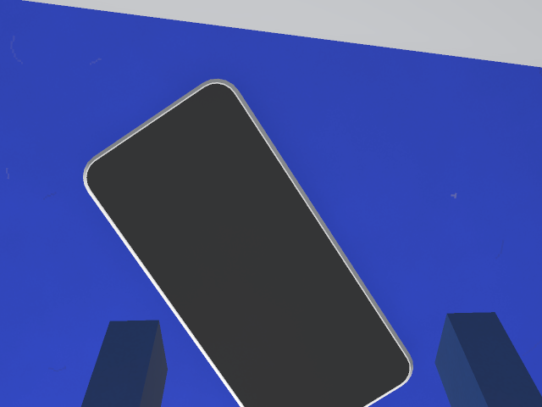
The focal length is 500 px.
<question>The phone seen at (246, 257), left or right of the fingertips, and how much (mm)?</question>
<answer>left by 17 millimetres</answer>
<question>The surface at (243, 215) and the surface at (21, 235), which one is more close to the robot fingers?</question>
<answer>the surface at (243, 215)</answer>
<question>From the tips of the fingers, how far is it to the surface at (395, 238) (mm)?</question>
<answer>about 87 millimetres</answer>
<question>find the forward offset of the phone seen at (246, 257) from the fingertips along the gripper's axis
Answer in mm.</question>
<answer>about 62 millimetres</answer>
